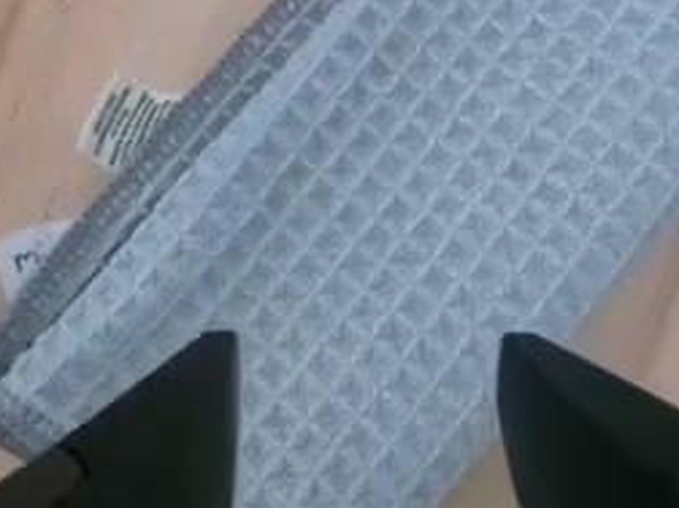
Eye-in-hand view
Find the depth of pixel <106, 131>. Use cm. 18.9 centimetres
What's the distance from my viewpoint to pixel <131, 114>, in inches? 7.4 inches
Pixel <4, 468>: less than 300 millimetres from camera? Yes
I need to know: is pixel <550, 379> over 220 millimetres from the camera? No
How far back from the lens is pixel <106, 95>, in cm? 19.0 centimetres
